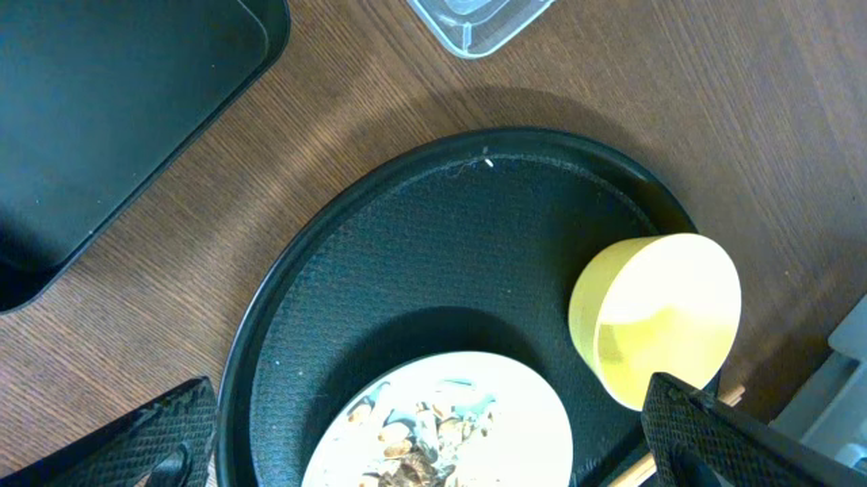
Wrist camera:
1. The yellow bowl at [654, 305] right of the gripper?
Yes
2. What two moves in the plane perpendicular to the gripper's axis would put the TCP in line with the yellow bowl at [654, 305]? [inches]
Right: 6.4 inches, down: 4.4 inches
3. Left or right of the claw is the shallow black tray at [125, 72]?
Left
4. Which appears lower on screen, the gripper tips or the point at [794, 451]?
The point at [794, 451]
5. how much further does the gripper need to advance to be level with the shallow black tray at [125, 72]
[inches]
~6.0 inches
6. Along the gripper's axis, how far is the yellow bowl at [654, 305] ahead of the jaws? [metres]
~0.202 metres
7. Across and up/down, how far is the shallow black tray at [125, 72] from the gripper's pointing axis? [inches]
Left: 5.8 inches, up: 2.1 inches
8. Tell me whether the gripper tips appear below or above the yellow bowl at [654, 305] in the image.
Below
